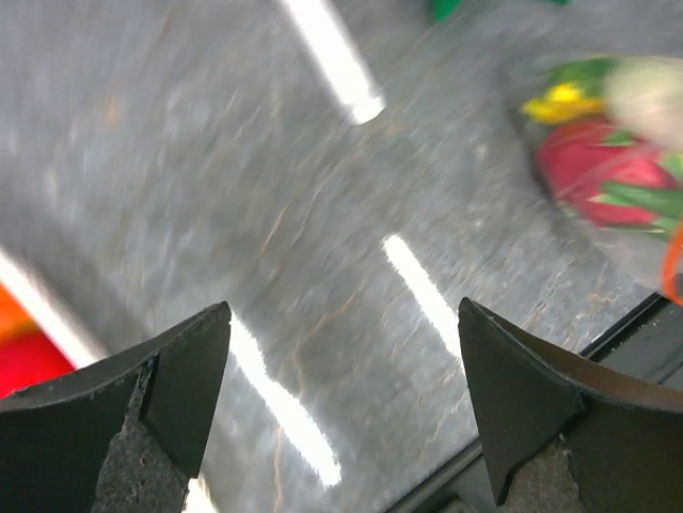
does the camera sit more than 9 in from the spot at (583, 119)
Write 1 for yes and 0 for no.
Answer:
1
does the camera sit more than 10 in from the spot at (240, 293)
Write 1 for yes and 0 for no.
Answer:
1
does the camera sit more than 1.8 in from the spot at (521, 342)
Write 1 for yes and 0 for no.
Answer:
1
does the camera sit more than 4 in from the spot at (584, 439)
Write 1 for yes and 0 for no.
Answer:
0
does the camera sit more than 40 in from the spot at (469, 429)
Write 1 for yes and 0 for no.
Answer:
0
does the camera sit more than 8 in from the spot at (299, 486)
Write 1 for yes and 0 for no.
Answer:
1
